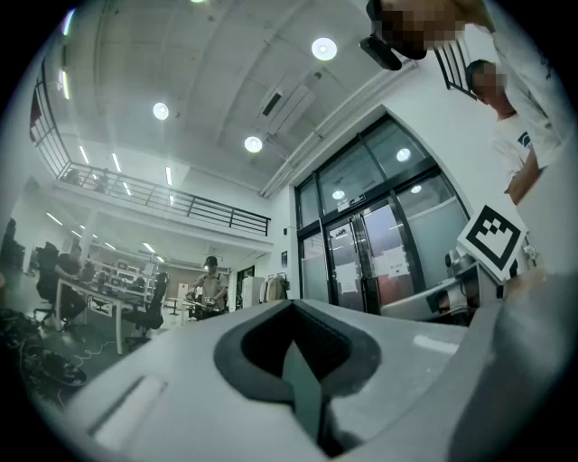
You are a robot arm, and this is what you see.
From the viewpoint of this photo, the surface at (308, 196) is 4.03 m away.
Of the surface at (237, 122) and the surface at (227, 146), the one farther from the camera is the surface at (227, 146).
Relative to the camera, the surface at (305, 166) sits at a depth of 3.73 m.
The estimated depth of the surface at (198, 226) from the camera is 3.09 m.
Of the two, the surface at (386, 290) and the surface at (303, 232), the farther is the surface at (303, 232).
